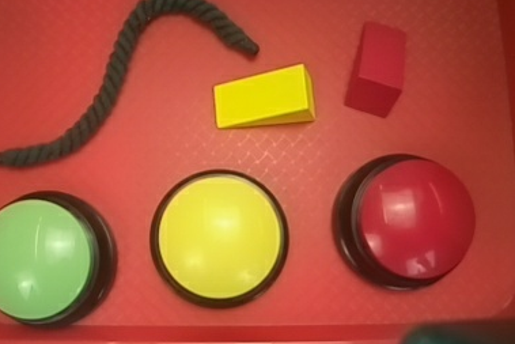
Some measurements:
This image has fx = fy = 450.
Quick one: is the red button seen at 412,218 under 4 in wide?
yes
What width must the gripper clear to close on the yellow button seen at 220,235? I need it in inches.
3.2 in
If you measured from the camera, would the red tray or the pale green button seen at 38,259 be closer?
the pale green button
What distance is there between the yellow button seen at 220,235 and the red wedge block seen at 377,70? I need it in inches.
6.0 in
